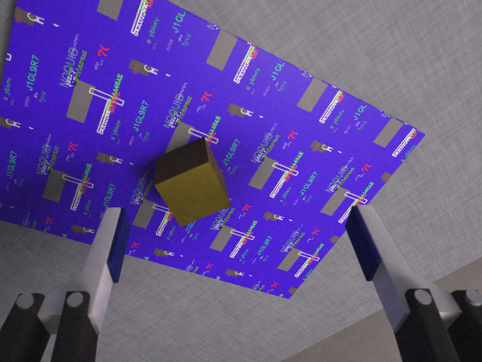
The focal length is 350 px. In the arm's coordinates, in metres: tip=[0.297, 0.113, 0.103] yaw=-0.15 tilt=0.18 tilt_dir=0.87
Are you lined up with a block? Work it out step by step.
Block: at (191, 182)
Going straight down, the gripper lands at: (217, 141)
Offset right in the picture ≈ -0.017 m
Offset up in the picture ≈ -0.008 m
Picture right, in the arm's axes = (cos(yaw), sin(yaw)) = (cos(-0.15), sin(-0.15)) = (0.989, -0.149)
Picture up, in the arm's axes = (-sin(yaw), cos(yaw)) = (0.149, 0.989)
Move = offset right × picture right + offset up × picture up = -0.017 × (0.989, -0.149) + (-0.008) × (0.149, 0.989) = (-0.018, -0.005) m
Target = tip + move = (0.297, 0.113) + (-0.018, -0.005) = (0.279, 0.108) m
Distance to move = √((-0.018)² + (-0.005)²) = 0.019 m
Lined up (within 0.02 m)? 0.019 < 0.02, so yes
